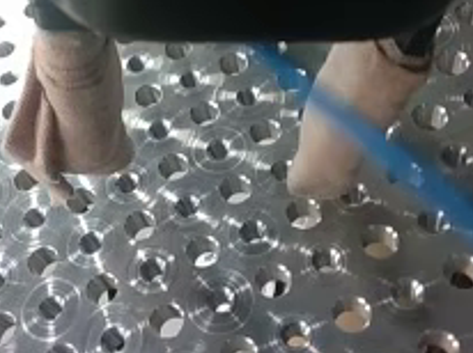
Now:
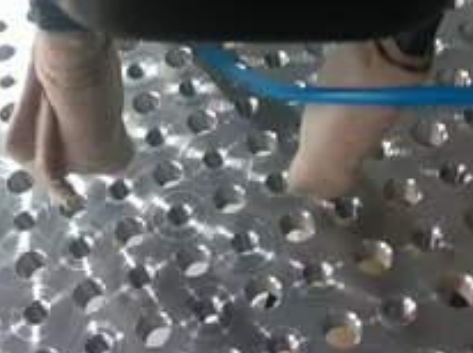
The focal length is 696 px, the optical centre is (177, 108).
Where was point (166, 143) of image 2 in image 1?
[170, 135]
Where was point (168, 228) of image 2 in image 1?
[176, 219]
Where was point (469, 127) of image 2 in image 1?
[469, 109]
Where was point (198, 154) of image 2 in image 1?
[202, 145]
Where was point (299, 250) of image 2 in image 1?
[306, 238]
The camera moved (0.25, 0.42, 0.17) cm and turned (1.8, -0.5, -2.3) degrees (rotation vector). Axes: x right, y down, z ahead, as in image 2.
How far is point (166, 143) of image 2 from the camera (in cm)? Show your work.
Same point in image 1: (170, 135)
Lens distortion: small
Without the rotation = (170, 135) rotated by (-1.8, 0.5, 2.3) degrees = (175, 157)
Parallax in y = 157 - 143 = 14 px
Pixels from centre = 157 - 108 = 49 px
Depth = (focal length · move down - pixels from centre · move ahead) / parallax = (696 · 0.42 - 49 · 0.17) / 14 = (292.32 - 8.33) / 14 = 283.99 / 14 = 20.3 cm
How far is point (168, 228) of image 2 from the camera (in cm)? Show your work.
Same point in image 1: (176, 219)
Lens distortion: small
Without the rotation = (176, 219) rotated by (-1.8, 0.5, 2.3) degrees = (177, 242)
Parallax in y = 242 - 228 = 14 px
Pixels from centre = 242 - 108 = 134 px
Depth = (focal length · move down - pixels from centre · move ahead) / parallax = (696 · 0.42 - 134 · 0.17) / 14 = (292.32 - 22.78) / 14 = 269.54 / 14 = 19.3 cm
